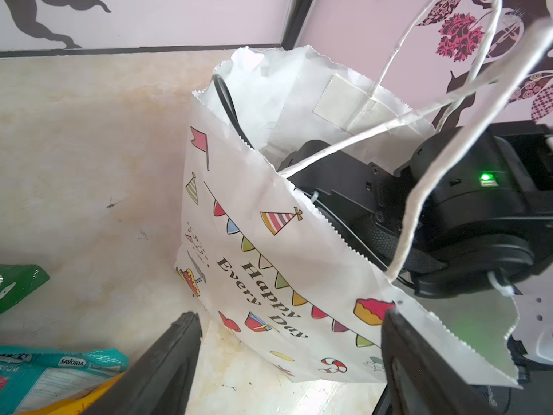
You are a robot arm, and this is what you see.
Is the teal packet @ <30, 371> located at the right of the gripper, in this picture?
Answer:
no
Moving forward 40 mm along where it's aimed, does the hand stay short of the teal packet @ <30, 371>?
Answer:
yes
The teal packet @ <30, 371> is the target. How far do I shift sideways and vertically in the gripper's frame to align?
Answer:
left by 223 mm / down by 143 mm
